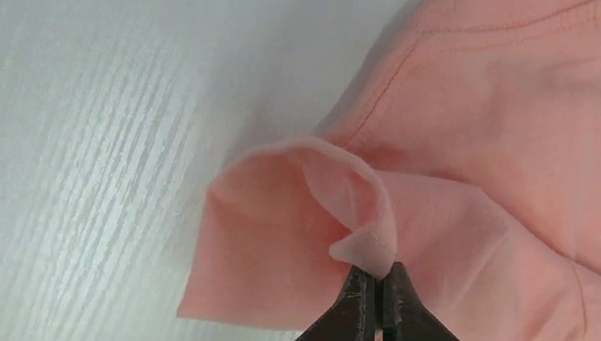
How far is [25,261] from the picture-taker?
199 millimetres

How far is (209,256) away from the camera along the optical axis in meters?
0.197

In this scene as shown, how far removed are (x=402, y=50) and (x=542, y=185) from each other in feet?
0.302

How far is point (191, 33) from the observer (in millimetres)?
197

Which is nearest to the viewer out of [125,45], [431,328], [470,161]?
[431,328]

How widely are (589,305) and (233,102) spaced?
18.8cm

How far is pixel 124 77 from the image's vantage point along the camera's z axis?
7.72 inches

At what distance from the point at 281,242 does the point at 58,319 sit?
0.088m

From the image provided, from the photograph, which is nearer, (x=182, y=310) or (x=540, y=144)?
(x=182, y=310)

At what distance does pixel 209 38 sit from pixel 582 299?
202mm

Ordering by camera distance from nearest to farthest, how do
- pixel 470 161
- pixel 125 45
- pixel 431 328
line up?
1. pixel 431 328
2. pixel 125 45
3. pixel 470 161

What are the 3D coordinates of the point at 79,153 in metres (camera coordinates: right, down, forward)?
(-0.078, -0.005, 0.197)

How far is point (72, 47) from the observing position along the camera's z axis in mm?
193

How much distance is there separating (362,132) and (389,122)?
0.012 m

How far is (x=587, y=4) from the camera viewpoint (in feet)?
0.717

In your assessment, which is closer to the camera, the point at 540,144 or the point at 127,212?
the point at 127,212

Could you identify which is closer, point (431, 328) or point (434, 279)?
point (431, 328)

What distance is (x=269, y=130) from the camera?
0.676ft

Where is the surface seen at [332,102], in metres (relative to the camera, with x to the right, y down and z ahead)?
(0.014, -0.027, 0.209)

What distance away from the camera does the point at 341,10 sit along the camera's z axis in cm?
20.4

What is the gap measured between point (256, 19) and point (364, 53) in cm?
4.3

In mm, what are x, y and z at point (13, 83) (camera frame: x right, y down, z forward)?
(-95, -29, 191)

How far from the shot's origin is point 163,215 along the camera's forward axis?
204 mm
